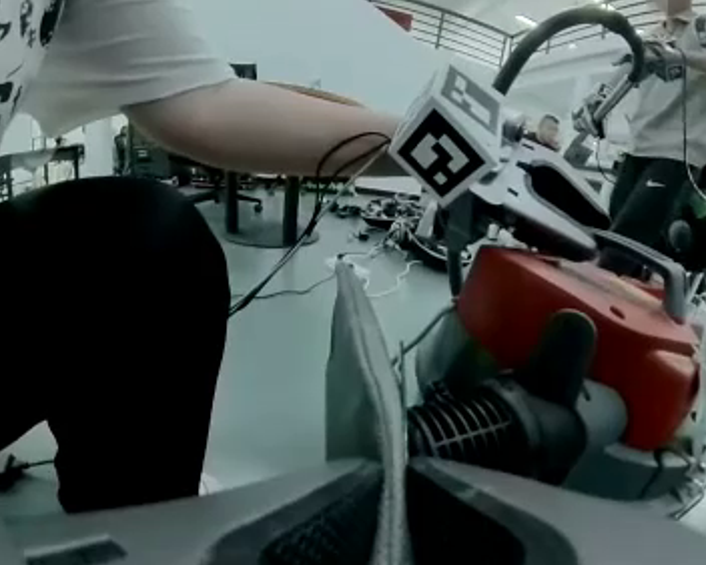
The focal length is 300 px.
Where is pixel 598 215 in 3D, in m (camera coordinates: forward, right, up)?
(0.225, 0.224, 0.067)

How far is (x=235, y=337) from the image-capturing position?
87.1 cm

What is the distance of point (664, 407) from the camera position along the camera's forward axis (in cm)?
11.7

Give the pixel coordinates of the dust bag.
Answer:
(370, 463)

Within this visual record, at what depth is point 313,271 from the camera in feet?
4.492

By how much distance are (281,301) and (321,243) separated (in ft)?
2.562

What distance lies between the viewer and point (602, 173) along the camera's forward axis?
138.6 centimetres

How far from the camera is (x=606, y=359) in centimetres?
13.7

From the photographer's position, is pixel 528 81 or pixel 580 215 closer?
pixel 580 215

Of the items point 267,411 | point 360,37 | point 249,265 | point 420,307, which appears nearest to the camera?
point 267,411

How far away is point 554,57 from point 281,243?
5.429 meters

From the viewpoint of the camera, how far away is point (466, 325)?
22.4 cm

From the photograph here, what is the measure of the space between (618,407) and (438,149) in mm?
210

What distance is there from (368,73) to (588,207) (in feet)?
14.879

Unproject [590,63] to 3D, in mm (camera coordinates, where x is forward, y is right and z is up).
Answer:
(3029, 3233, 3252)

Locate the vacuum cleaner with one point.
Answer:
(596,327)

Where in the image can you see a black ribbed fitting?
(476, 423)

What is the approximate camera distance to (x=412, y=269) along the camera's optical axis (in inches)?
60.50

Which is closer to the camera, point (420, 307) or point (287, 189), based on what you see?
point (420, 307)

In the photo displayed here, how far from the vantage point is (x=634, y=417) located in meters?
0.129
